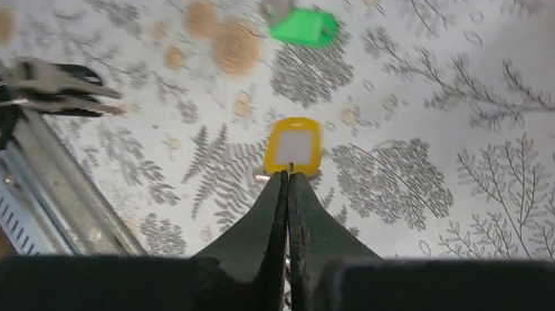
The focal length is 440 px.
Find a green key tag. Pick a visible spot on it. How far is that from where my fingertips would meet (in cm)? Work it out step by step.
Where the fingertips would meet: at (290, 179), depth ≈ 14.9 cm
Green key tag: at (306, 28), depth ≈ 27.5 cm
Ahead = object depth - fingertip depth = 27.5 - 14.9 = 12.6 cm
Right of the fingertips ≈ 1.0 cm
Down from the fingertips ≈ -7.9 cm
Total distance = √(ahead² + right² + down²) = √(12.6² + 1.0² + (-7.9)²) = 14.9 cm
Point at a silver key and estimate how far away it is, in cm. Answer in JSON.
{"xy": [277, 2], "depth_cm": 28.6}
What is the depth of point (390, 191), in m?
0.26
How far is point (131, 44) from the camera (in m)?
0.35
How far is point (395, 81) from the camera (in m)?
0.25
